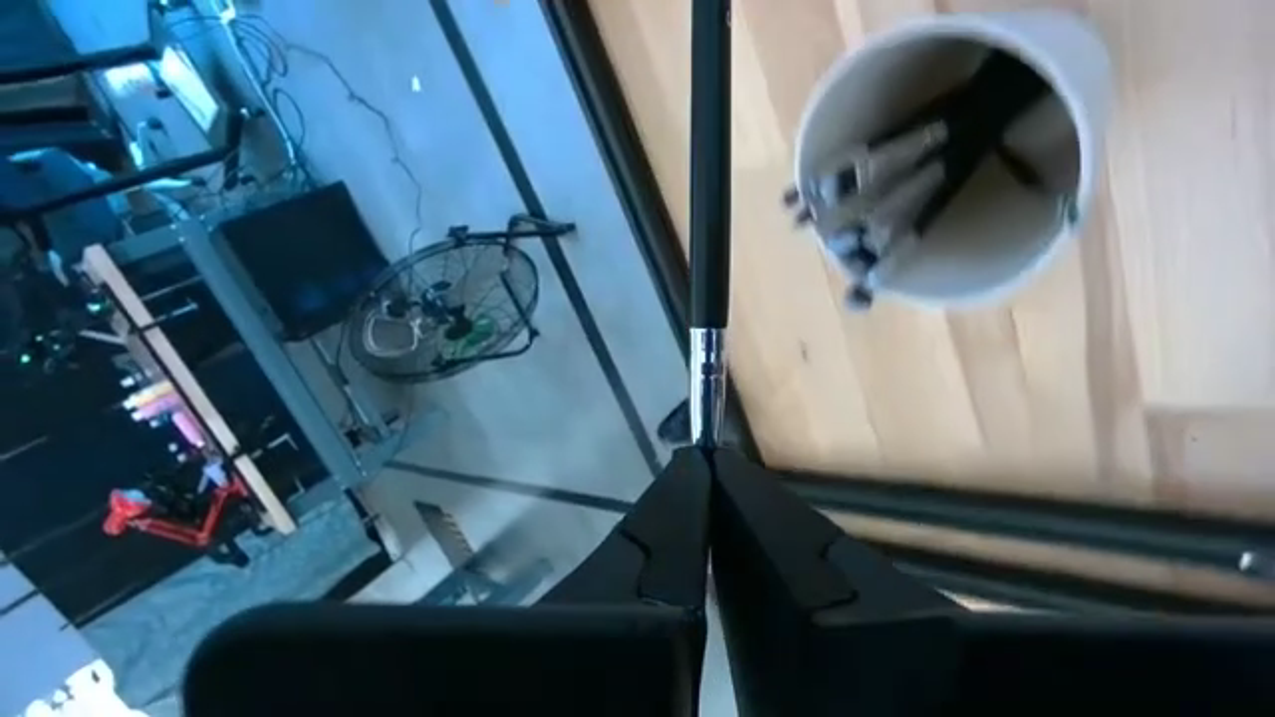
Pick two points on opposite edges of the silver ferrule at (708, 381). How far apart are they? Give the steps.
Real span ≈ 1.9 cm
Edge pixels: (708, 329), (708, 445)
Apparent span = 445 - 329 = 116 px
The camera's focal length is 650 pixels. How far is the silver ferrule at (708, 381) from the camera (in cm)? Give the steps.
Distance from the camera = focal length * real span / apparent span = 650 * 1.9 / 116 = 10.6 cm
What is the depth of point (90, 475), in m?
2.90
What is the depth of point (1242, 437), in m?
0.28
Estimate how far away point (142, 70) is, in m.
2.79
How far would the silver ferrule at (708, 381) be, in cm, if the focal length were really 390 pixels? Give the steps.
Distance from the camera = focal length * real span / apparent span = 390 * 1.9 / 116 = 6.4 cm
